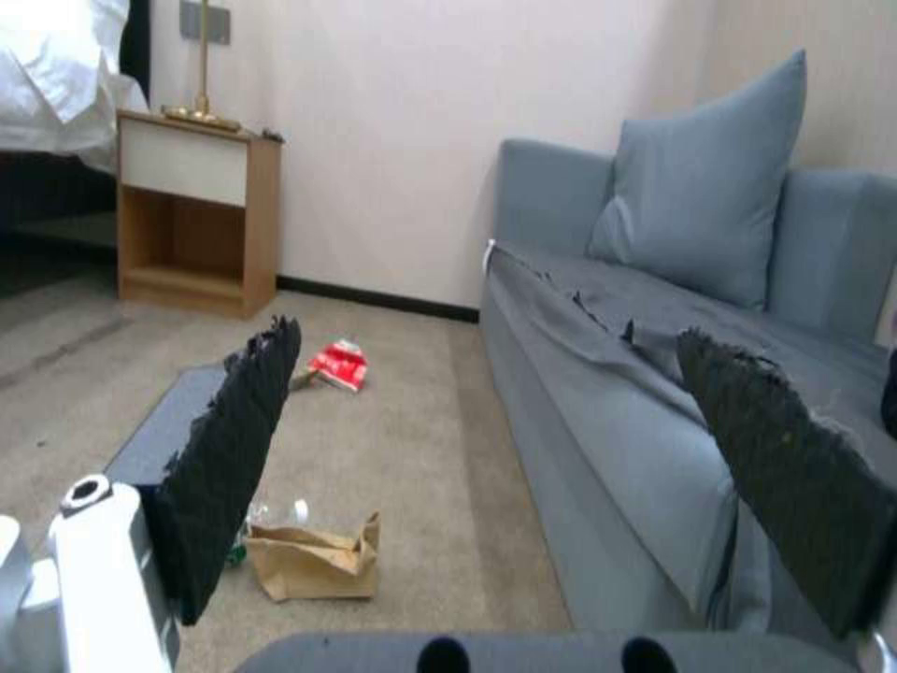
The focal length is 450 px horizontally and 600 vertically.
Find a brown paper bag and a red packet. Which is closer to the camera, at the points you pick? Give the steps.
Brown paper bag: at (313, 562), depth ≈ 60.3 cm
Red packet: at (339, 365), depth ≈ 120.5 cm
Comparison: 60.3 < 120.5
Answer: brown paper bag
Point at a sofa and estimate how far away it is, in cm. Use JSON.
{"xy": [607, 401], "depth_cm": 53.7}
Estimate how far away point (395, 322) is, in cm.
175.2
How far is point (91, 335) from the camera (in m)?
1.172
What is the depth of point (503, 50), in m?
1.715
